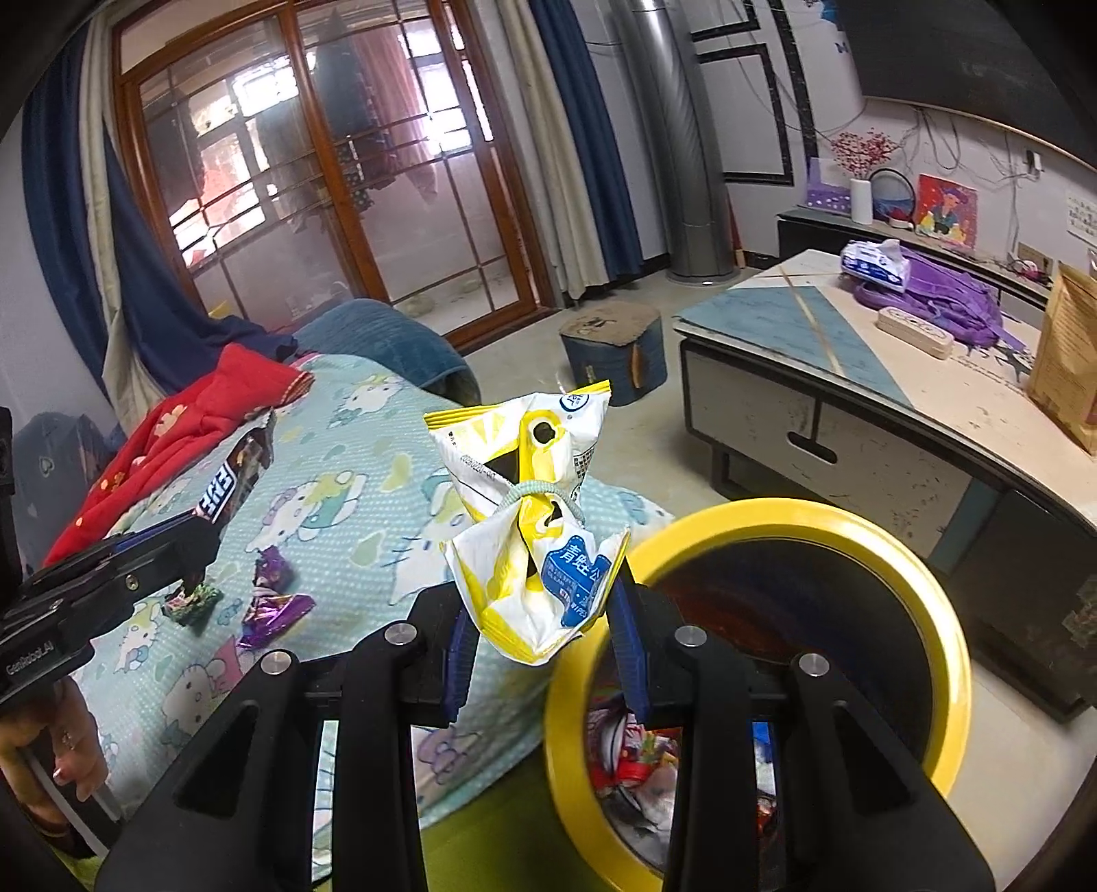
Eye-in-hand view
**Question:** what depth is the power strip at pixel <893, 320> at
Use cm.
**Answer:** About 53 centimeters.

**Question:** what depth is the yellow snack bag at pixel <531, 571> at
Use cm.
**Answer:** About 10 centimeters.

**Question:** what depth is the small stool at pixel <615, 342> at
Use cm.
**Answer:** About 118 centimeters.

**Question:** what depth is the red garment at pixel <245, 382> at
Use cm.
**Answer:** About 52 centimeters.

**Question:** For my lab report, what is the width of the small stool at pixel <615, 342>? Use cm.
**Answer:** About 31 centimeters, judging by the image.

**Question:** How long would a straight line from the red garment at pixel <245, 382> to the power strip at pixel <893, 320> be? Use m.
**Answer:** That's roughly 1.09 meters.

